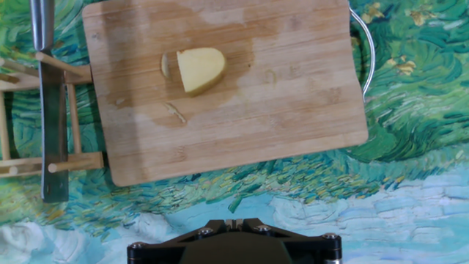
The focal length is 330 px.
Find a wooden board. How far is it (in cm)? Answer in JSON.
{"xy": [281, 111], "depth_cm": 42.2}
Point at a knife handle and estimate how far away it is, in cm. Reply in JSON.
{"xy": [42, 42], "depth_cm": 34.6}
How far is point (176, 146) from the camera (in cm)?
42.5
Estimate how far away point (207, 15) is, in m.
0.419
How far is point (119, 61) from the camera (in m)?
0.421
